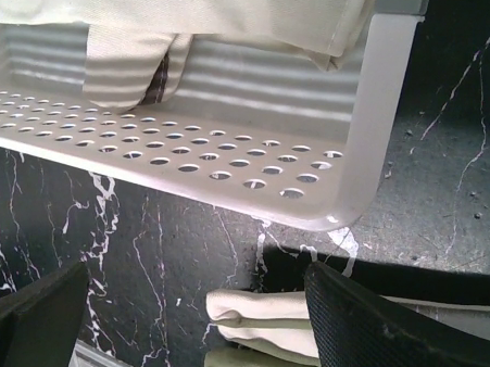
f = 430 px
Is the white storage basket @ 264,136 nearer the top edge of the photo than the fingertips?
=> Yep.
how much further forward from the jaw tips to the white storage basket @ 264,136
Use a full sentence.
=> Counting only the direction the gripper points, the white storage basket @ 264,136 is ahead of the jaw tips by 8.5 cm.
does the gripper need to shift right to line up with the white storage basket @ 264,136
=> yep
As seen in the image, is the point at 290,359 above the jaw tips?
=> Nope.
